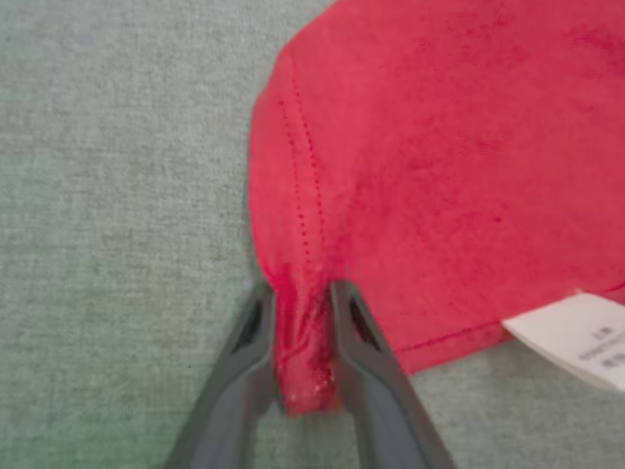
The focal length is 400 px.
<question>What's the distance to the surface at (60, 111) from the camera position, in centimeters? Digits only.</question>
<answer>9.7</answer>
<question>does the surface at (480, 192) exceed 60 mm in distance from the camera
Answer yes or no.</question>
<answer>Yes.</answer>
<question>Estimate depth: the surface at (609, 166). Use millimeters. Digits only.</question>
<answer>133</answer>
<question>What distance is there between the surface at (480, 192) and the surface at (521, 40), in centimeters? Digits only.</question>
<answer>7.0</answer>
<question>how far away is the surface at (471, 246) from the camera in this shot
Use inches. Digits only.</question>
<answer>4.4</answer>
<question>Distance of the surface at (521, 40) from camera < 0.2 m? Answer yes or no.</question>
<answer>Yes.</answer>
